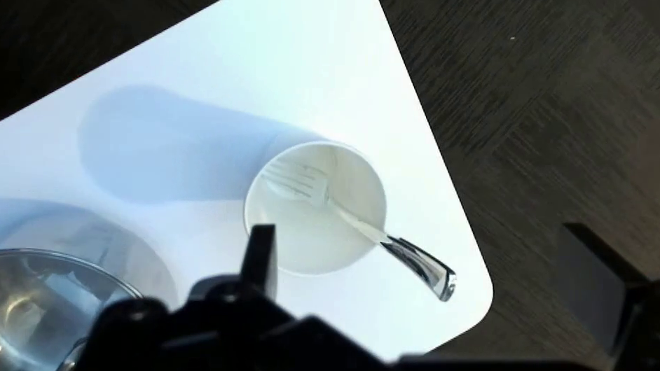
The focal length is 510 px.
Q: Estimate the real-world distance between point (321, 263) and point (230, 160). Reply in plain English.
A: The distance of point (321, 263) from point (230, 160) is about 11.9 cm.
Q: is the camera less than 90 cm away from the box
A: I can't see the box here.
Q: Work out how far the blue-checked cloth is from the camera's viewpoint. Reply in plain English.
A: This photo doesn't show any blue-checked cloth.
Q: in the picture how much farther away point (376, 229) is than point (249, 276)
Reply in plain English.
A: Point (376, 229) is more remote from the camera than point (249, 276) by 30.5 cm.
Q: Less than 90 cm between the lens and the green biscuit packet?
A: I can't spot any green biscuit packet.
